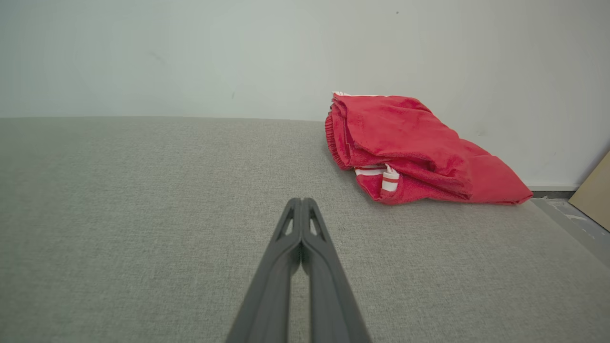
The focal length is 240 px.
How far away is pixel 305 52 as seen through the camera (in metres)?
0.548

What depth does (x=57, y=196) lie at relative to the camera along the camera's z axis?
21.9 cm

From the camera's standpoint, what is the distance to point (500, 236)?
0.223 metres

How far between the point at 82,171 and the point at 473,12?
789 millimetres

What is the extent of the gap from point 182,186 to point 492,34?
0.756 metres

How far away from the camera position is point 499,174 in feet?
0.876

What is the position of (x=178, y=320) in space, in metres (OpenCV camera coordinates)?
(-0.080, 0.086, 0.150)

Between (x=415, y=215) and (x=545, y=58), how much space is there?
733 millimetres

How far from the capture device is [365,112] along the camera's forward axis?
0.271m

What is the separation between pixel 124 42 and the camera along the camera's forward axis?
0.515m

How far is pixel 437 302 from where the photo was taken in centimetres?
16.7

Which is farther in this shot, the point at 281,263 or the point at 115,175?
the point at 115,175

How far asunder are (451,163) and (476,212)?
0.064 metres

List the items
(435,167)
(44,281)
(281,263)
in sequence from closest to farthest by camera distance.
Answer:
1. (281,263)
2. (44,281)
3. (435,167)

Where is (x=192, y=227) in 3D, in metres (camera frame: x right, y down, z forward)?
(-0.094, 0.034, 0.201)

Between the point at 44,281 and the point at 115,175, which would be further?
the point at 115,175

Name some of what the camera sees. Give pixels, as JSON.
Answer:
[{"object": "floor", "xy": [567, 214]}]

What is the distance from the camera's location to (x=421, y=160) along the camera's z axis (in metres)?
0.238
